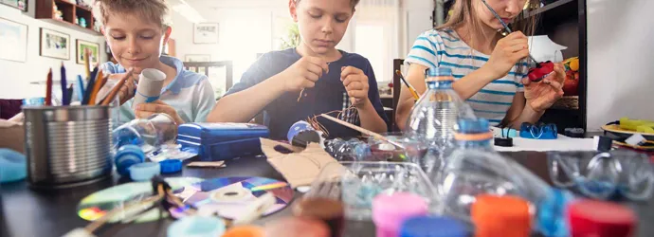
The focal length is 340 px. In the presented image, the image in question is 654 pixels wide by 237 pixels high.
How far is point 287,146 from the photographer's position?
1.91 feet

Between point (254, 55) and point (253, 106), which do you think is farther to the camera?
point (254, 55)

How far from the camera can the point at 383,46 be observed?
4141mm

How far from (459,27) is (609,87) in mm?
635

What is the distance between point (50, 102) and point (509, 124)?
1212mm

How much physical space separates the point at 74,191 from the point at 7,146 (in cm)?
19

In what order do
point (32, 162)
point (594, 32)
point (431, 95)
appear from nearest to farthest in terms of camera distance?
point (32, 162) → point (431, 95) → point (594, 32)

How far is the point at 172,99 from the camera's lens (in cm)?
118

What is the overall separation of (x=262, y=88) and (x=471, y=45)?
27.8 inches

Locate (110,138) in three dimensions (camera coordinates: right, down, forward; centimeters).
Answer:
(-28, 3, 45)

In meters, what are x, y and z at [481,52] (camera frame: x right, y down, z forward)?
(0.52, -0.22, 1.15)

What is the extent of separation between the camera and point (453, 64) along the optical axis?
1136 mm

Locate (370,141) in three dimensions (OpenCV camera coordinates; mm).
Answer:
(81, 44, 649)

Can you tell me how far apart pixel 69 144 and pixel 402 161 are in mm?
408

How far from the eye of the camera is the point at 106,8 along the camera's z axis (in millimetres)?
1005

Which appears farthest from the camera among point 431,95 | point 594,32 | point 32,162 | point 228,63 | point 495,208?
point 228,63

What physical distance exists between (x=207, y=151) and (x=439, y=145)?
0.38 meters

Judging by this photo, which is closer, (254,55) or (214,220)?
(214,220)

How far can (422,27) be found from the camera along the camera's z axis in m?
4.12

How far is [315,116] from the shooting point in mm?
1119

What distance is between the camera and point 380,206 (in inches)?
8.6

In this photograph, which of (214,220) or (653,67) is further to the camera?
(653,67)

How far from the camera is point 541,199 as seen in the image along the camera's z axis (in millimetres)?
234
